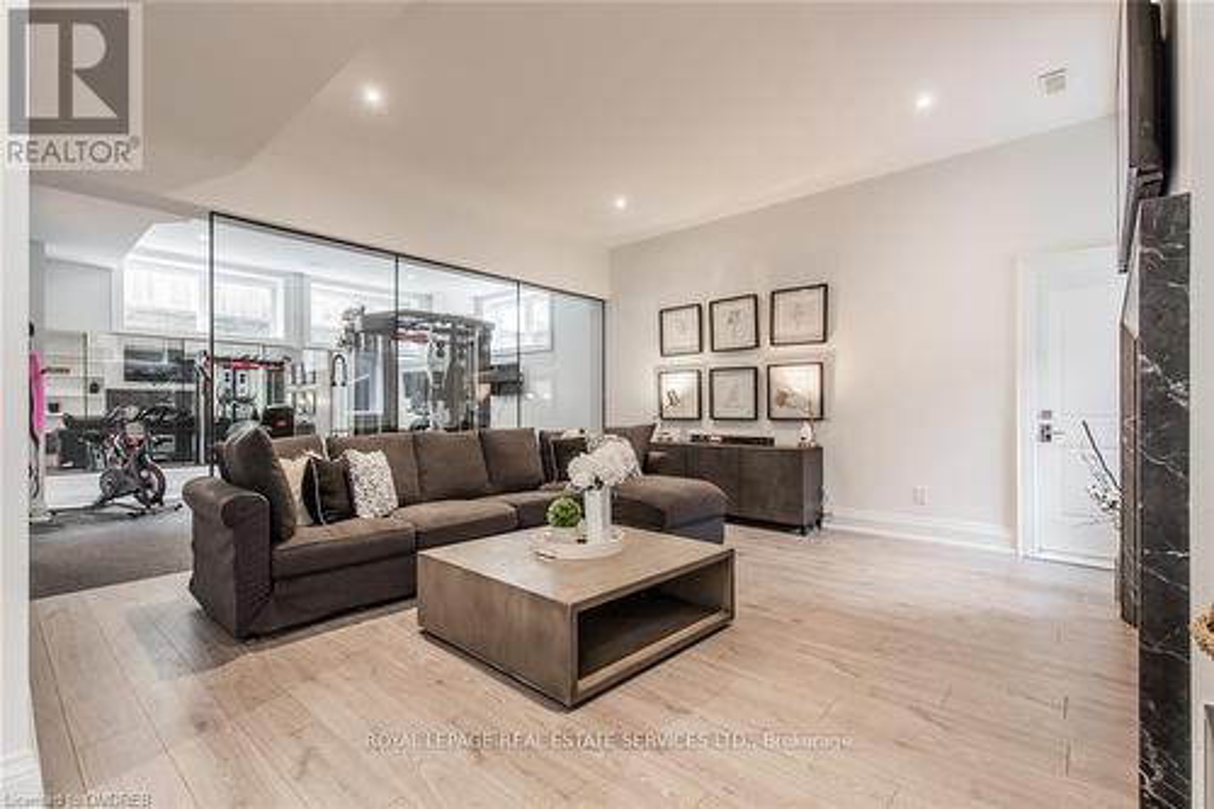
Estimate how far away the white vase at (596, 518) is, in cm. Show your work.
Opposite edges: (595, 486), (599, 544)
True size ≈ 27.9 cm
Apparent size = √((599 − 595)² + (544 − 486)²) = 58 px
Focal length ≈ 560 px
Distance from the camera = focal length × true size / apparent size = 560 × 27.9 / 58 = 269.4 cm
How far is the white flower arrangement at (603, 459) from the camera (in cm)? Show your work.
Opposite edges: (567, 469), (640, 469)
True size ≈ 34.8 cm
Apparent size = 640 − 567 = 73 px
Distance from the camera = focal length × true size / apparent size = 560 × 34.8 / 73 = 267.0 cm
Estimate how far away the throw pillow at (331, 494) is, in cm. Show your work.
Opposite edges: (327, 457), (327, 524)
True size ≈ 37.9 cm
Apparent size = 524 − 457 = 67 px
Distance from the camera = focal length × true size / apparent size = 560 × 37.9 / 67 = 316.8 cm
